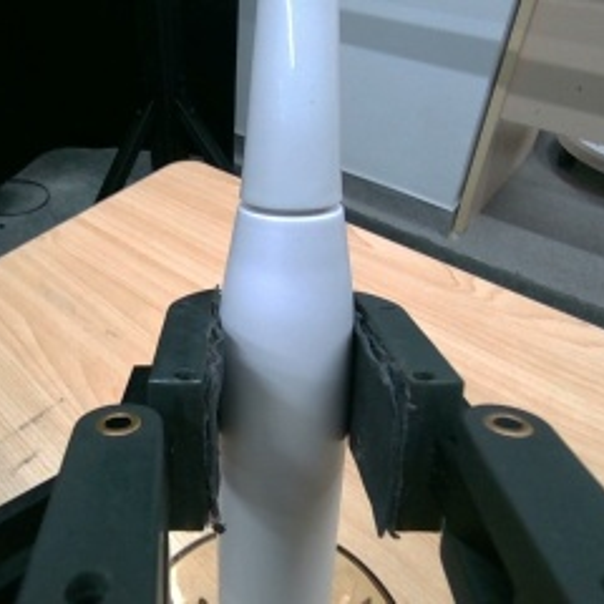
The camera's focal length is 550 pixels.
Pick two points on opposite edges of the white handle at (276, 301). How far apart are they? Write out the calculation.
Physical span ≈ 2.2 cm
Edges: (220, 301), (353, 301)
Apparent span = 353 - 220 = 133 px
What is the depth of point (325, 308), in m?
0.085
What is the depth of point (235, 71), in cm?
129.3
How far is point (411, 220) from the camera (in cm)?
143.7
